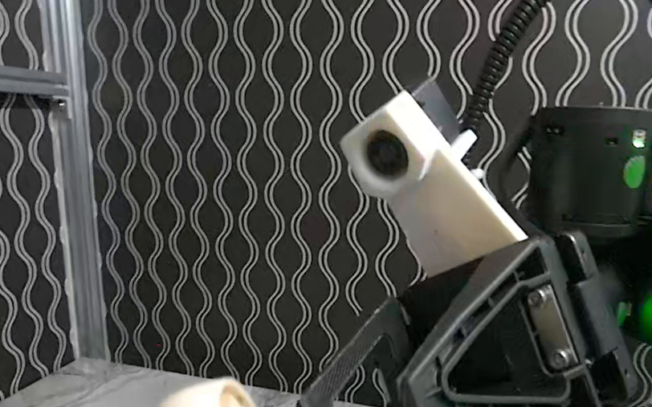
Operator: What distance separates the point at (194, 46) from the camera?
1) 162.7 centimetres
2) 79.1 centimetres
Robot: 2) 79.1 centimetres
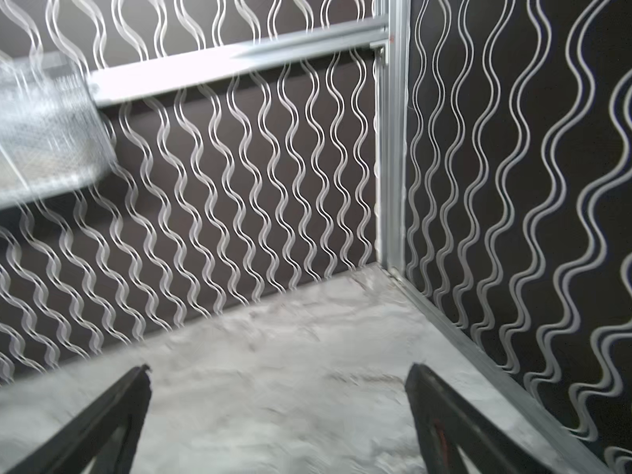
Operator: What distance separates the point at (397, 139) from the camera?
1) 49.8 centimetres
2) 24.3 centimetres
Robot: 1) 49.8 centimetres
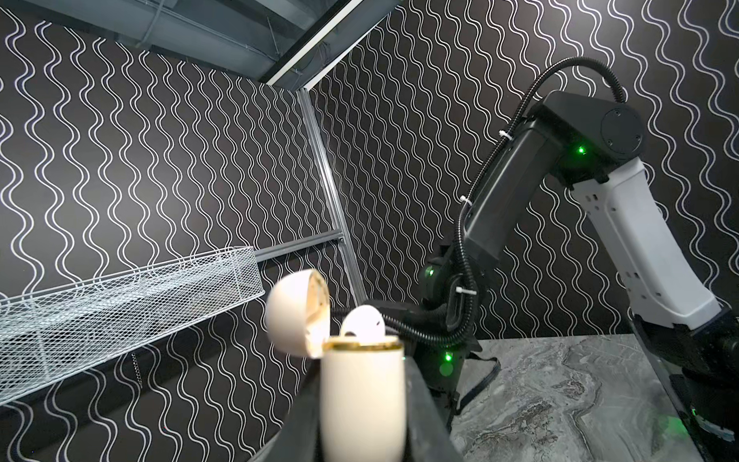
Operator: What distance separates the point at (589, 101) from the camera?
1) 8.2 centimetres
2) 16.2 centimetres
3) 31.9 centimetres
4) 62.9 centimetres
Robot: 3) 31.9 centimetres
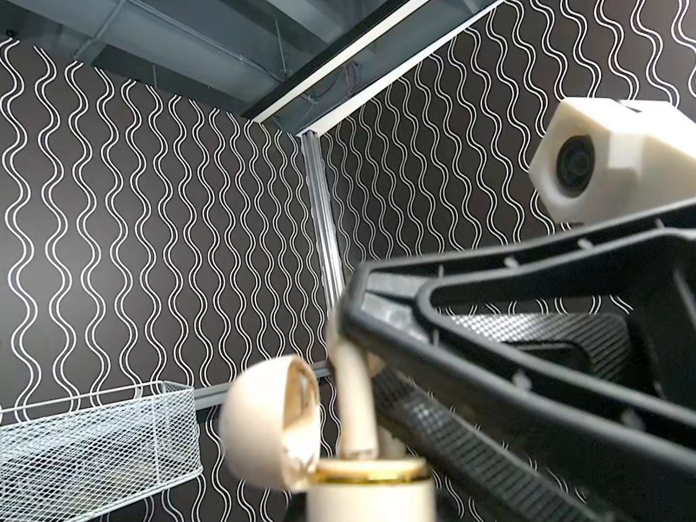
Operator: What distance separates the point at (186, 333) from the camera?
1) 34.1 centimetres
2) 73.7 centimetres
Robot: 2) 73.7 centimetres
